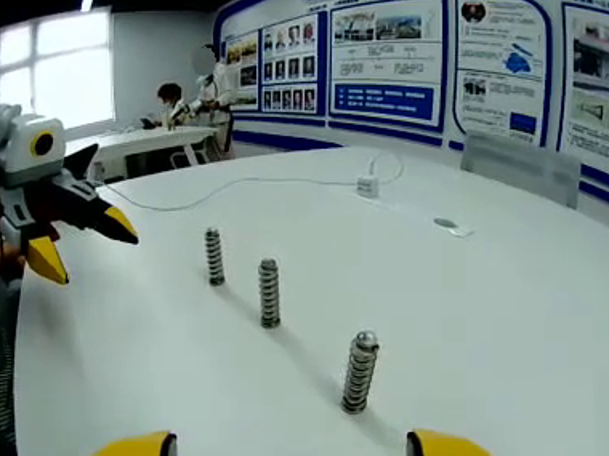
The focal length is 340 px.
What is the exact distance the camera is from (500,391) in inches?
7.78

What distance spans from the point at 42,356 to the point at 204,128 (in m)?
2.407

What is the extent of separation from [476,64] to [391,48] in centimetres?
72.4

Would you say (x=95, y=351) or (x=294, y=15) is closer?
(x=95, y=351)

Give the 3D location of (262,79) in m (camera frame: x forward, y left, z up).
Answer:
(3.740, 0.483, 1.786)

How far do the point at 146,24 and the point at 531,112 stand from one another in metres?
4.484

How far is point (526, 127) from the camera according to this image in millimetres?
1688

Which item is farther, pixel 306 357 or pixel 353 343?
pixel 306 357

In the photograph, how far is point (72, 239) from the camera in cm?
44.6

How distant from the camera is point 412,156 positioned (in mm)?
2455

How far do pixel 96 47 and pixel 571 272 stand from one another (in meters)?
4.876

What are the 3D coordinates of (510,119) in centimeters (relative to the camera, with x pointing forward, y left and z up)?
(175.9, -127.0, 72.3)

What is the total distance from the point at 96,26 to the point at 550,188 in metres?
4.855

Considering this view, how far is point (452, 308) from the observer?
0.300 metres

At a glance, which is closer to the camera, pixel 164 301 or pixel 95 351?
pixel 95 351

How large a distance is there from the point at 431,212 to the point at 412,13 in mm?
2239

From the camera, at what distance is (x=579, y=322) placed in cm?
27.2

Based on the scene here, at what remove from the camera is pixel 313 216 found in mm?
525

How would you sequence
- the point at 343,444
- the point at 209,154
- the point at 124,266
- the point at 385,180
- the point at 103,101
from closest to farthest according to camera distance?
the point at 343,444
the point at 124,266
the point at 385,180
the point at 209,154
the point at 103,101

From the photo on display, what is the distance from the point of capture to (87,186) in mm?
300

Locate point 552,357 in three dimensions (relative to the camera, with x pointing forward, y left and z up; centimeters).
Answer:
(22.6, -22.3, -10.5)

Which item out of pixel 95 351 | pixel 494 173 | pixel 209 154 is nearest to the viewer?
pixel 95 351

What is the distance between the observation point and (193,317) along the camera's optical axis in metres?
0.277
